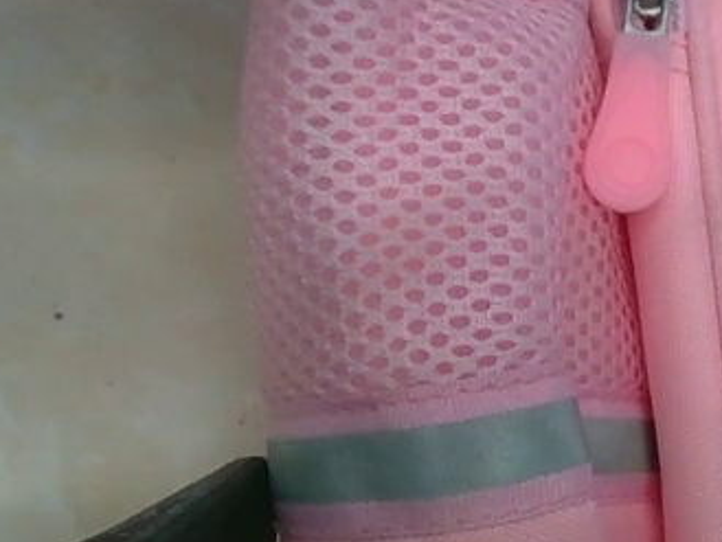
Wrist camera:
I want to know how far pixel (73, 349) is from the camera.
It's about 0.200 m away.

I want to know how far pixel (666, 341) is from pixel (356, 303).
About 0.055 m, straight-line.

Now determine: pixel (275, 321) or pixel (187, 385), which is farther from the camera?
Pixel (187, 385) is the farther one.

